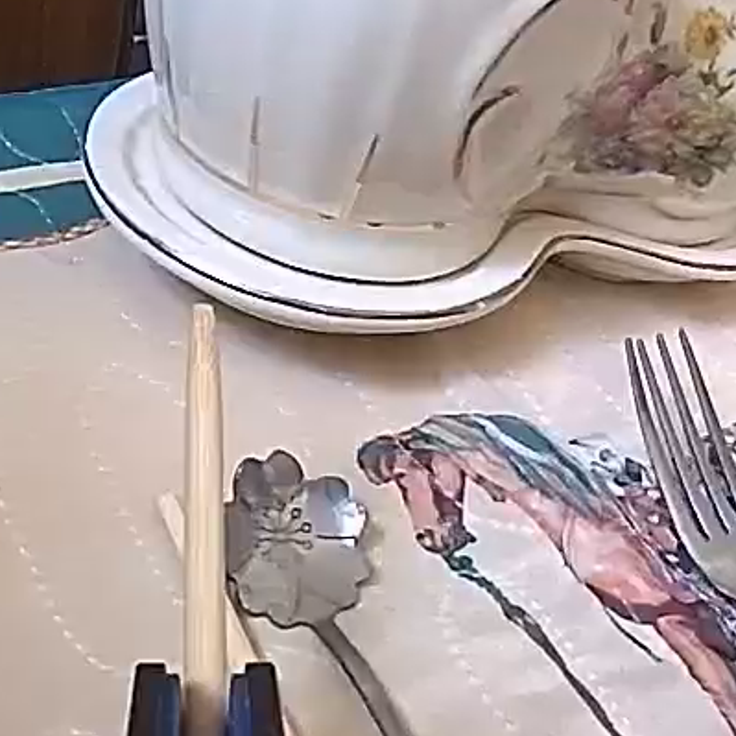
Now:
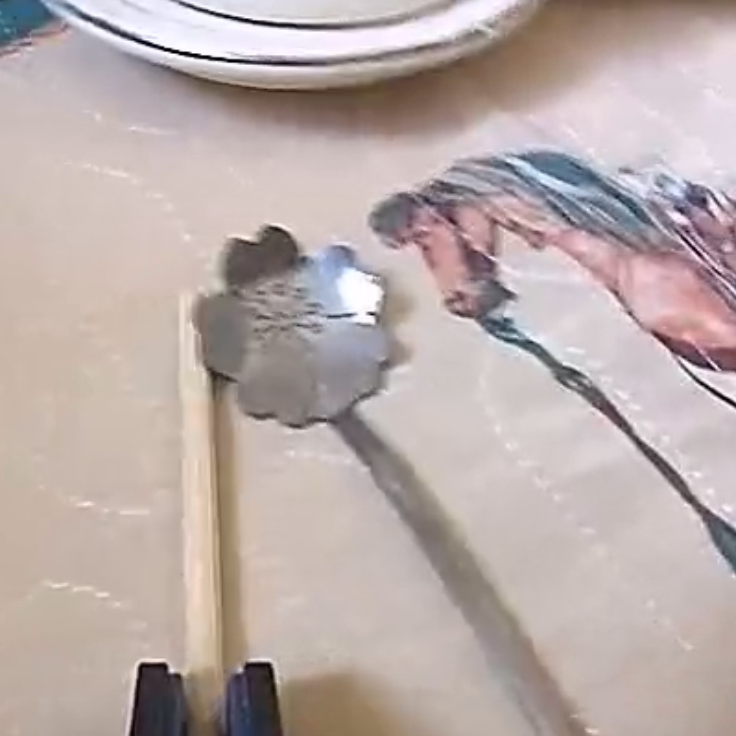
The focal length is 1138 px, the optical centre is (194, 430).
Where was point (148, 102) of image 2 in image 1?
[177, 317]
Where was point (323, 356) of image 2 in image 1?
[312, 569]
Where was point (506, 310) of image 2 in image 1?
[467, 551]
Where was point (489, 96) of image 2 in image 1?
[467, 360]
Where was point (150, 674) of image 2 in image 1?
on the gripper
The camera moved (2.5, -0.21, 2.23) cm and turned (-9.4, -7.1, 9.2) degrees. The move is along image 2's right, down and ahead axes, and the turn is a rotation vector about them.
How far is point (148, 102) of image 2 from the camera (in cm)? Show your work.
Match in image 1: (177, 317)
Lens distortion: too large to triangulate
Estimated depth ≈ 19.7 cm
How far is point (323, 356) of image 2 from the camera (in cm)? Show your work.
Match in image 1: (312, 569)
Lens distortion: small
Corrected for the turn = (312, 569) rotated by (9.4, 7.1, -9.2) degrees = (462, 351)
Parallax in x = 462 - 323 = 139 px
Pixels from centre = 462 - 194 = 268 px
Depth = (focal length × move right - pixels from centre × move ahead) / parallax = (1138 × 2.5 - 268 × 2.23) / 139 = (2845 - 597.64) / 139 = 2247.36 / 139 = 16.2 cm
